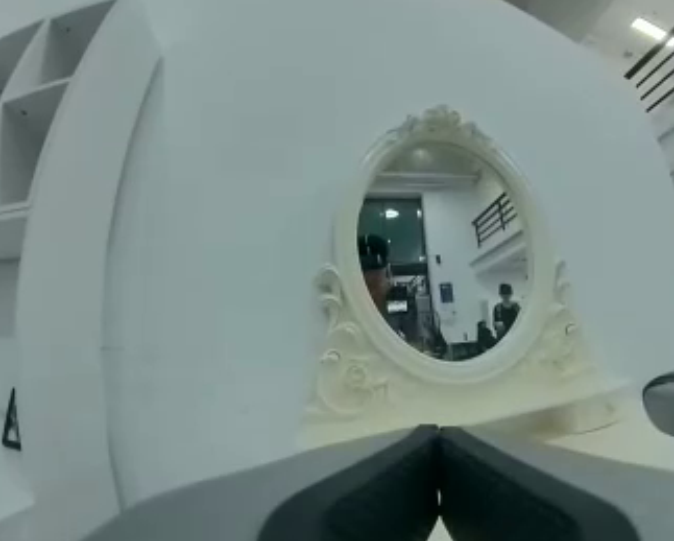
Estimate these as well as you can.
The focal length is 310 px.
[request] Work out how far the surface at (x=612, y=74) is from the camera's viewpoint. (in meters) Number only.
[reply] 0.960
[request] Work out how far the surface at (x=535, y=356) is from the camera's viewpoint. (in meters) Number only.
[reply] 0.642
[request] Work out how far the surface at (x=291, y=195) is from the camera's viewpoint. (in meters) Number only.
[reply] 0.781
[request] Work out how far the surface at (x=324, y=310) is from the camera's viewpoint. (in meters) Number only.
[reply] 0.700
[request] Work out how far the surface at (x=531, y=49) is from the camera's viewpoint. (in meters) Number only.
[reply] 0.936
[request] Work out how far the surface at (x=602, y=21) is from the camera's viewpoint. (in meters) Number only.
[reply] 2.777
